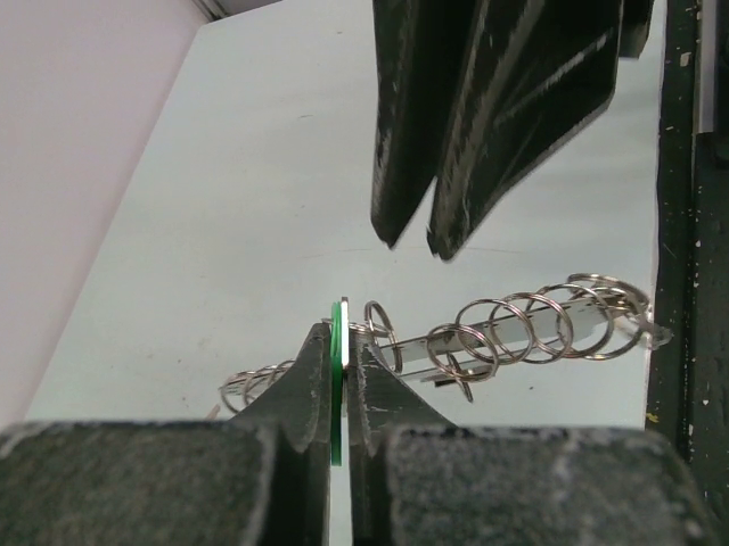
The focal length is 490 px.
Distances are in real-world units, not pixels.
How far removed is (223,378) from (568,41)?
461 millimetres

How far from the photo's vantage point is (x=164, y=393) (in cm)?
53.9

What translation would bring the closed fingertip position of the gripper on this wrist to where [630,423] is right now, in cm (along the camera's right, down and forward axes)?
(19.1, 8.5, 19.5)

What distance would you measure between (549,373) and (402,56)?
1.015 feet

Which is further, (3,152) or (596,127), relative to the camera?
(3,152)

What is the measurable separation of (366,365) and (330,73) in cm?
60.3

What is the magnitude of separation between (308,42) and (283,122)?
0.457 ft

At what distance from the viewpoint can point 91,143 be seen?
700 millimetres

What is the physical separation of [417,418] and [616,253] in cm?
36.9

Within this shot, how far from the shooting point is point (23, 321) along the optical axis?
63.0cm

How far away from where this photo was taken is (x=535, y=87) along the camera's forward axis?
13.7 centimetres

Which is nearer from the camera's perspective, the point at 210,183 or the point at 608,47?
the point at 608,47

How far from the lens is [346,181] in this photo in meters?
0.547

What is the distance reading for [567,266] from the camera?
40.4 centimetres

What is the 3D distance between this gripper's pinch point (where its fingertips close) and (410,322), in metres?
0.300

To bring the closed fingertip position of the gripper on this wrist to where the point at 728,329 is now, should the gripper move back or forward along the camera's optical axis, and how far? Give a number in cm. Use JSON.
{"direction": "forward", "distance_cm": 18.7}

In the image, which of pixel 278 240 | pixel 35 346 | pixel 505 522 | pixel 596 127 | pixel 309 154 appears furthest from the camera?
pixel 35 346

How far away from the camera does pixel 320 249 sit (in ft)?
1.719

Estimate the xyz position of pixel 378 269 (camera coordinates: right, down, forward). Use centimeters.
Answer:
(1.3, -0.4, 48.2)

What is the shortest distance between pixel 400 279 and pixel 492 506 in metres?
0.437

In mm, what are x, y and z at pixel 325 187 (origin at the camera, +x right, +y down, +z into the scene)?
(-45, -98, 559)

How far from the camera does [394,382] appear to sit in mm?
97

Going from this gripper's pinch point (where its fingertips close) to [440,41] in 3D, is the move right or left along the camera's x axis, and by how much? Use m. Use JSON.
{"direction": "right", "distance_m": 0.027}

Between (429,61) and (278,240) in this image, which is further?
(278,240)

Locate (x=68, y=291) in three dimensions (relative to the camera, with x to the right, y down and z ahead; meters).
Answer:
(-0.422, 0.027, 0.681)

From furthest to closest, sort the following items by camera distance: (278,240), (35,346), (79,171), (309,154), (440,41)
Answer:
(79,171)
(35,346)
(309,154)
(278,240)
(440,41)

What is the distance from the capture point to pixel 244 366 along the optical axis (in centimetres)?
50.5
